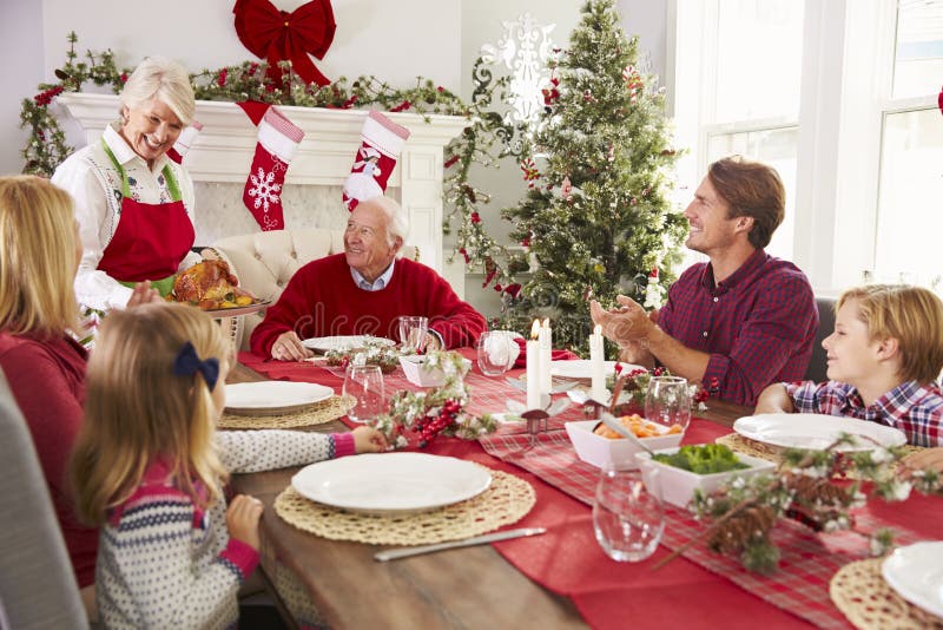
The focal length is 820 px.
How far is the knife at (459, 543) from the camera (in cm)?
98.7
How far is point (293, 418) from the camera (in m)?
1.635
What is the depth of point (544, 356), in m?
1.550
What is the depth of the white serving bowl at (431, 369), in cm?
194.6
